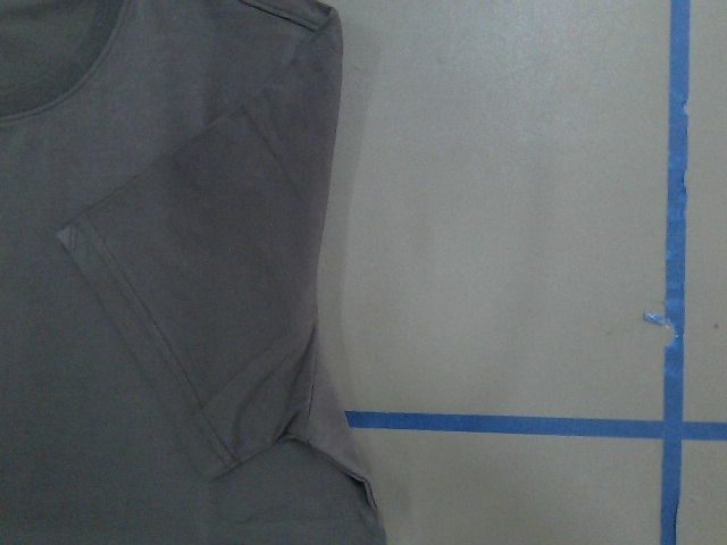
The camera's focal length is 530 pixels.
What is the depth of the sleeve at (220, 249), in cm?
32.4
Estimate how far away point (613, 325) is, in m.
0.29
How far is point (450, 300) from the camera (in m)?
0.30
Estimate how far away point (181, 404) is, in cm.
30.8
